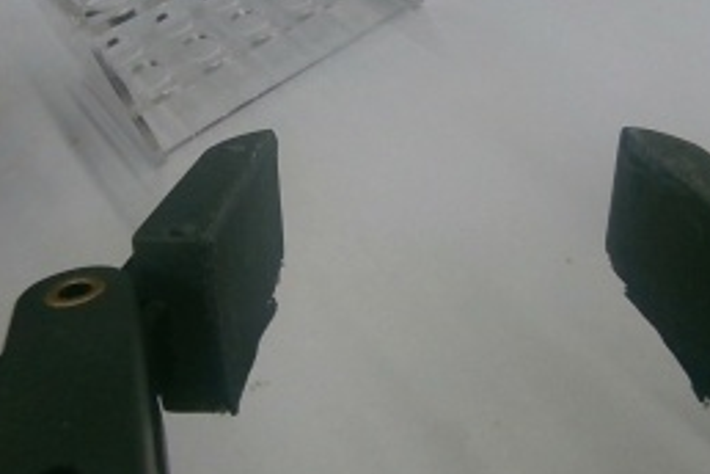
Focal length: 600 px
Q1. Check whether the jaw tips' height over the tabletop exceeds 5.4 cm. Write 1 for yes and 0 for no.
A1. 1

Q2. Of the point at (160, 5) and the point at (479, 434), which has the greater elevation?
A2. the point at (160, 5)

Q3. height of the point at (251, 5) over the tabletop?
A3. ~4.0 cm

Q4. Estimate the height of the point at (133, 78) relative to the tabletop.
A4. ~4.3 cm

